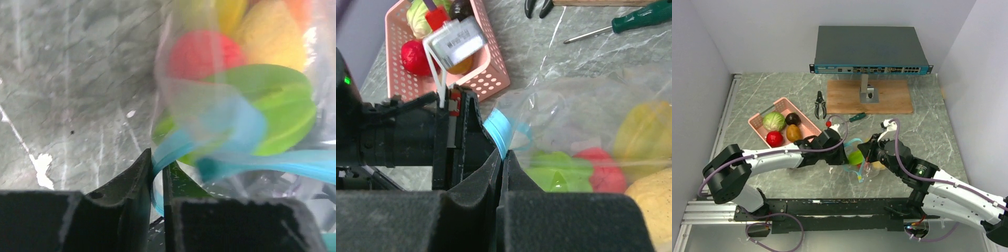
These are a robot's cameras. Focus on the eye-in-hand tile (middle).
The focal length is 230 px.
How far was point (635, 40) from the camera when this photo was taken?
30.8cm

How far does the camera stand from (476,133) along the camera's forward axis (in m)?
0.220

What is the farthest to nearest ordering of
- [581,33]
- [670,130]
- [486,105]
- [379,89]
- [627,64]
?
[379,89], [486,105], [581,33], [627,64], [670,130]

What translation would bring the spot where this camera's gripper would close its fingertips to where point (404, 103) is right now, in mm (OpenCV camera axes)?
(-86, -37, 50)

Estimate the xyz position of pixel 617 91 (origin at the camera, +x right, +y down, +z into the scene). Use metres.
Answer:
(0.153, -0.047, 0.300)

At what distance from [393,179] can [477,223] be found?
487 mm

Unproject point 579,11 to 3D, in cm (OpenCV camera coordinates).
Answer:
(12.4, -18.8, 36.6)

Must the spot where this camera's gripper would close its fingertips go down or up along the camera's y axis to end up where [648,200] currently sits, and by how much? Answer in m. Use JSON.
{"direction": "down", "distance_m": 0.052}

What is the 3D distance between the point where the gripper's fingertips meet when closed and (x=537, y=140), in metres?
0.198

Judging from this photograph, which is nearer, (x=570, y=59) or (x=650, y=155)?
(x=650, y=155)

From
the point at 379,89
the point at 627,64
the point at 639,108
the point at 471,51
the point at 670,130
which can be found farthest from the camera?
the point at 379,89

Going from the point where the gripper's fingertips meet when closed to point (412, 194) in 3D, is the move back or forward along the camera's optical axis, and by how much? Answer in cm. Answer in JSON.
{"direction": "back", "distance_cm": 11.6}

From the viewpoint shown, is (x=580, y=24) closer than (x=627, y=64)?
No

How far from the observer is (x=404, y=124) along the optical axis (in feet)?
0.639

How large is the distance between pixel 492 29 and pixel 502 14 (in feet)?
0.117

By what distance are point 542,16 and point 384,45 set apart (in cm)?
48.2

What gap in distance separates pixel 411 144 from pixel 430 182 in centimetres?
25.0

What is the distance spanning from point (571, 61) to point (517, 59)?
9.7 cm

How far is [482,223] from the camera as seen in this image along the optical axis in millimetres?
52

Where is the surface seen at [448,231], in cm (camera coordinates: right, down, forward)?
(-0.9, 1.7, 3.8)

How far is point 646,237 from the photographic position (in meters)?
0.029

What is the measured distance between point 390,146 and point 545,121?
0.709 ft

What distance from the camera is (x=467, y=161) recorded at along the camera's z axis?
0.227 metres

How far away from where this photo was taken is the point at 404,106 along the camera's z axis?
0.198 meters

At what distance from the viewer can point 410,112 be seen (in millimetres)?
200

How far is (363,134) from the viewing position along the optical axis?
185 mm

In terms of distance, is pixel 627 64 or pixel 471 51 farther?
pixel 627 64
